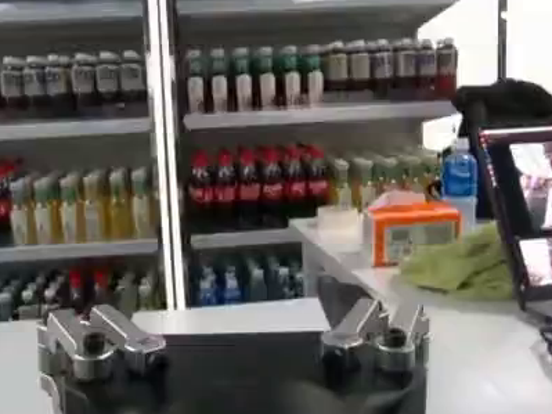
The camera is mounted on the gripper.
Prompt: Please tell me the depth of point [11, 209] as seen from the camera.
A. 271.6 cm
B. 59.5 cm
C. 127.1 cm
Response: C

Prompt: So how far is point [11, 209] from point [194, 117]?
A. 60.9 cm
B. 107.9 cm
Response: A

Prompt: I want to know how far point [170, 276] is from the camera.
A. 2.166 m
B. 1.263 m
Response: B

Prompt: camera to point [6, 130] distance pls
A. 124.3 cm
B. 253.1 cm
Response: A

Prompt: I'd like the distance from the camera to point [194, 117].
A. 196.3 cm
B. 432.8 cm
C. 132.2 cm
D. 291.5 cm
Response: C

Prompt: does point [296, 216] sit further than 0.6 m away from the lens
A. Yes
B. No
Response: A

